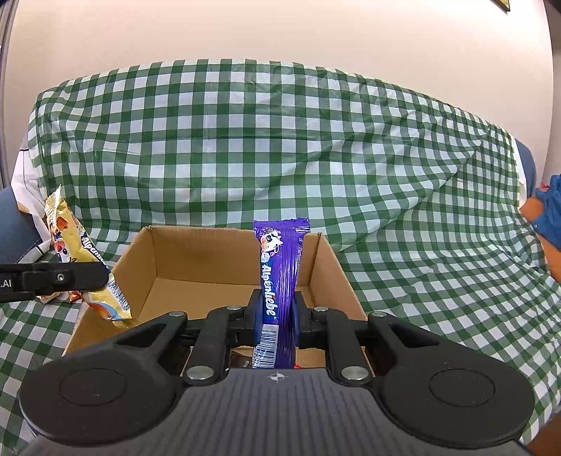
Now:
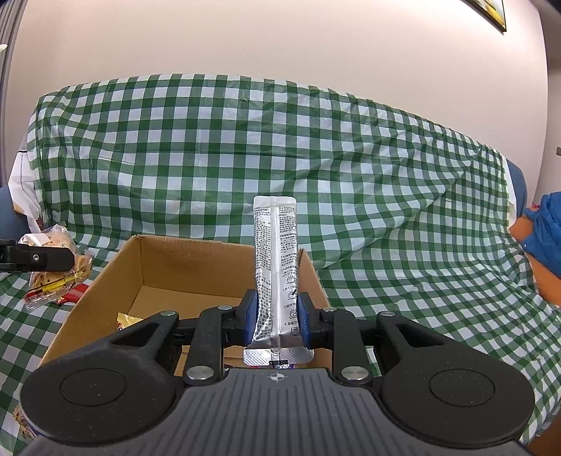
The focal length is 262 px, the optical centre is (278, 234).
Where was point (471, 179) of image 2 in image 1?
[481, 159]
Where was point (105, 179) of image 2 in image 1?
[111, 171]
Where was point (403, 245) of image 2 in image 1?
[417, 226]
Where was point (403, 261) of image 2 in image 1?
[417, 243]
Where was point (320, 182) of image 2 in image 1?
[332, 164]
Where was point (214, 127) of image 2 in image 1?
[221, 112]
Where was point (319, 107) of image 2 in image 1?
[327, 87]
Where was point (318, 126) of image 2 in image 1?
[328, 107]
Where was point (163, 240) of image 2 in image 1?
[175, 230]
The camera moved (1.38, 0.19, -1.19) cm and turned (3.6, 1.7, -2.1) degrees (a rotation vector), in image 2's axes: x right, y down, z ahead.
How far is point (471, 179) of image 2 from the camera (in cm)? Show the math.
In image 1: (481, 159)
Lens distortion: too large to triangulate
Depth by eye ≈ 74.8 cm
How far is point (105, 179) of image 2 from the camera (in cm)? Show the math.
In image 1: (111, 171)
Lens distortion: too large to triangulate
Depth by eye ≈ 50.8 cm
